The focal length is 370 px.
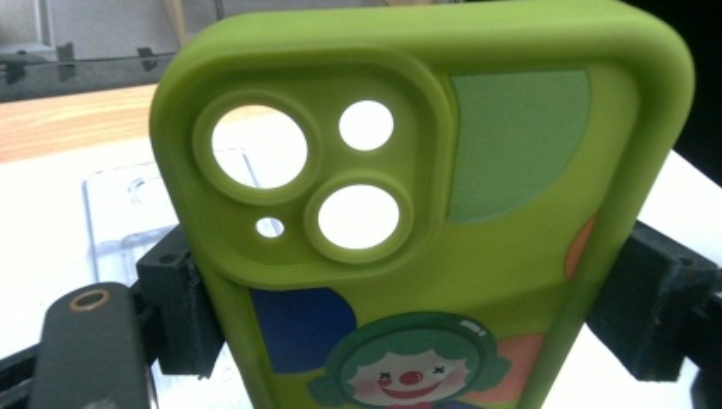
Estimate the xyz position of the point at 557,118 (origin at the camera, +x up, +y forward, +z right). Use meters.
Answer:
(0.014, 0.058, 0.031)

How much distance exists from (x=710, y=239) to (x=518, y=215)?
1.713 feet

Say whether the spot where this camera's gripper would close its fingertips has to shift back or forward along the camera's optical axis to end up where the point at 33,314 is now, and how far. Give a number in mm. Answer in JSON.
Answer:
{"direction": "forward", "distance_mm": 125}

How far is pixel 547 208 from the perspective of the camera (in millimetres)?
67

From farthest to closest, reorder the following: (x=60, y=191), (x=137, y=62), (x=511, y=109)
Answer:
1. (x=137, y=62)
2. (x=60, y=191)
3. (x=511, y=109)

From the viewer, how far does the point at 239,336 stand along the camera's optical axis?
7.8 centimetres

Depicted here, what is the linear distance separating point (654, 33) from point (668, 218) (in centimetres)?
50.1

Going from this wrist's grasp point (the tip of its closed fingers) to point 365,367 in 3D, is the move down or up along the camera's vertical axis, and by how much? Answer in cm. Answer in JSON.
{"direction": "down", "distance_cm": 3.6}

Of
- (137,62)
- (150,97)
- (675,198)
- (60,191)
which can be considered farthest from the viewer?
(137,62)

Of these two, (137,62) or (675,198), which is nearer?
(675,198)

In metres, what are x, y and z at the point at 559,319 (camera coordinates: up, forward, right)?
(-0.026, 0.083, 0.045)

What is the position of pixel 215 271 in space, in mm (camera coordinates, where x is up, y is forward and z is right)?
(-12, 68, -27)

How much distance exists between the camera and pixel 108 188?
301mm

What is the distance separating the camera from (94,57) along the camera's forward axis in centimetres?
144.4

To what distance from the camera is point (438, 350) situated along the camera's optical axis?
8.5cm

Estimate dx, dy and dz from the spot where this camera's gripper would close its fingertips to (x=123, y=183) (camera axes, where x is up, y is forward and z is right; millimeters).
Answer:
(20, 196, -209)

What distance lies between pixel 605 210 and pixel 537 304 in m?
0.03

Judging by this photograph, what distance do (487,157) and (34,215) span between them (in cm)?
34.2

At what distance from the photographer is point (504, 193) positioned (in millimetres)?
65

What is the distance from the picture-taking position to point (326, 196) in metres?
0.06

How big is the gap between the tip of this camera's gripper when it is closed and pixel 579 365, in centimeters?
28.3

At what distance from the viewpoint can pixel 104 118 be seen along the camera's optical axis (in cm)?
36.7

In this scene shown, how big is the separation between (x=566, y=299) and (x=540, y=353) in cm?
1.8

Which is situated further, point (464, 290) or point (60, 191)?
point (60, 191)

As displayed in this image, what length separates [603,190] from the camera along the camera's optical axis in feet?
0.21

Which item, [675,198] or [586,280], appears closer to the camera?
[586,280]
